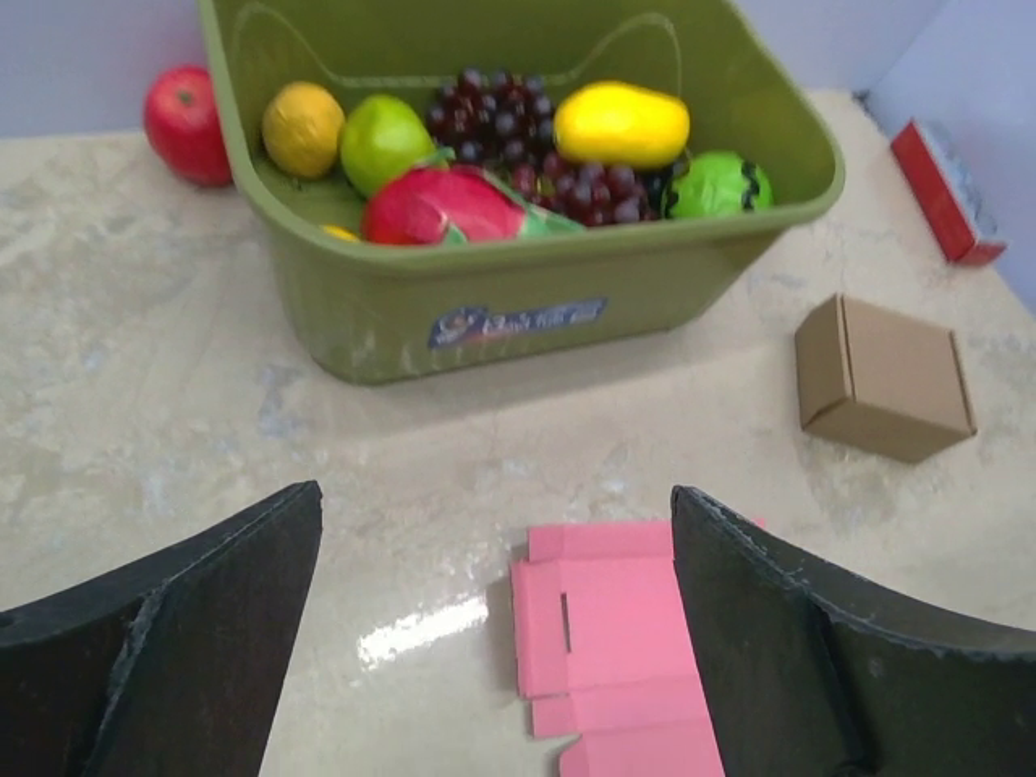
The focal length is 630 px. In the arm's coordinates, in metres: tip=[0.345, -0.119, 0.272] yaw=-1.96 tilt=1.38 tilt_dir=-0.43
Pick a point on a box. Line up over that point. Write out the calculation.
Box: at (883, 389)
Spot straight below the gripper: (412, 658)
Error right in the image ≈ 0.332 m
Error up in the image ≈ 0.190 m
Image right, in the arm's axes = (cos(yaw), sin(yaw)) = (cos(-1.96), sin(-1.96)) = (-0.379, -0.925)
Image up, in the arm's axes = (-sin(yaw), cos(yaw)) = (0.925, -0.379)
Move = error right × image right + error up × image up = 0.332 × (-0.379, -0.925) + 0.190 × (0.925, -0.379) = (0.050, -0.379) m
Target = tip + move = (0.345, -0.119) + (0.050, -0.379) = (0.395, -0.498) m
Length of the move = √(0.050² + (-0.379)²) = 0.382 m
Lined up before moving (within 0.02 m)? 0.382 ≥ 0.02, so no
